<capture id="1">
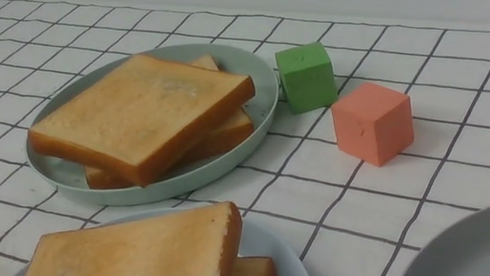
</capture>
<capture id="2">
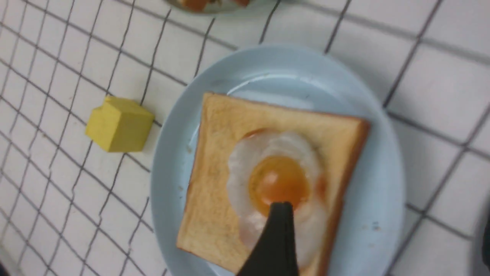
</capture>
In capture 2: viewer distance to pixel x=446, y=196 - 0.190 meters.
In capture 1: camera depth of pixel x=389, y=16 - 0.658 meters.
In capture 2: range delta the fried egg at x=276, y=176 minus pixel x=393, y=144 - 0.029 meters.
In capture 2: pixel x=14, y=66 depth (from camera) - 0.426 meters.
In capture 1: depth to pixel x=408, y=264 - 0.402 meters.
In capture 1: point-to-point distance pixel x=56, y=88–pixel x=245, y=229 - 0.294 meters.
